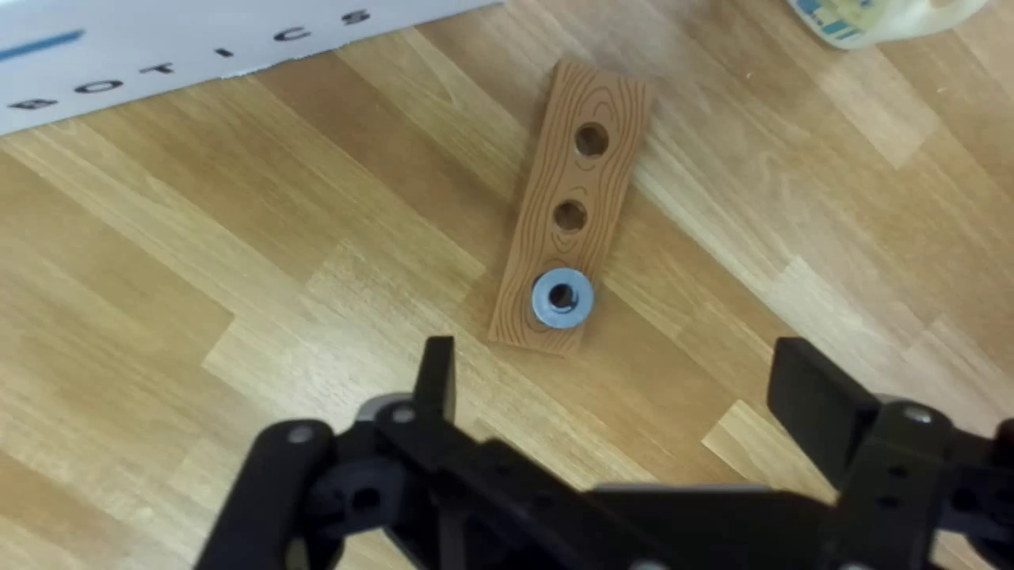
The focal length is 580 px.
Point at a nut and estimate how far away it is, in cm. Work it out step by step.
Pixel: (545, 302)
Edges: (531, 298), (593, 298)
Span in the image = 593 - 531 = 62 px
Actual span ≈ 2.6 cm
Distance from the camera = focal length * actual span / span in the image = 580 * 2.6 / 62 = 24.3 cm
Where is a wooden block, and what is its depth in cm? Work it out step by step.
Pixel: (581, 178)
Edges: (522, 197), (617, 221)
Span in the image = sqrt((617 - 522)^2 + (221 - 197)^2) = 98 px
Actual span ≈ 4.1 cm
Distance from the camera = focal length * actual span / span in the image = 580 * 4.1 / 98 = 24.3 cm
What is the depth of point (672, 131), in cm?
23.9
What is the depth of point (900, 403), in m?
0.120
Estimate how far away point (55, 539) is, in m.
0.251
